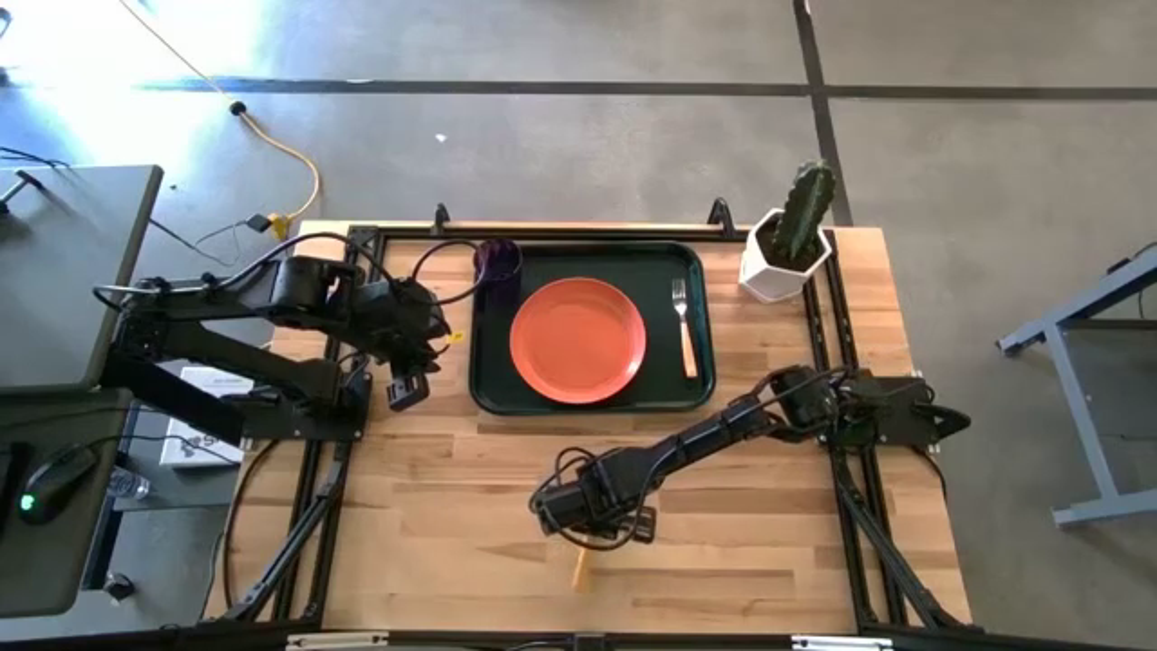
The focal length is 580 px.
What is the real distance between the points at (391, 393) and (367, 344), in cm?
7.1
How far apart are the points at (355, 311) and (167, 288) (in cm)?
21.6
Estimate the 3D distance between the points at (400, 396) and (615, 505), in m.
0.307
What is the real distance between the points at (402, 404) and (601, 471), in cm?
27.1
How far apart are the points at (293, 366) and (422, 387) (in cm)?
28.6
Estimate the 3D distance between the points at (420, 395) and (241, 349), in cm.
29.6
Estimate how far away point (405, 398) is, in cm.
72.7
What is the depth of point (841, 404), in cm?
78.5
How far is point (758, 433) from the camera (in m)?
0.683
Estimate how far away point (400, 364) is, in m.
0.755
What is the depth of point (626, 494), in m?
0.734
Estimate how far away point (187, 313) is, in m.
0.648
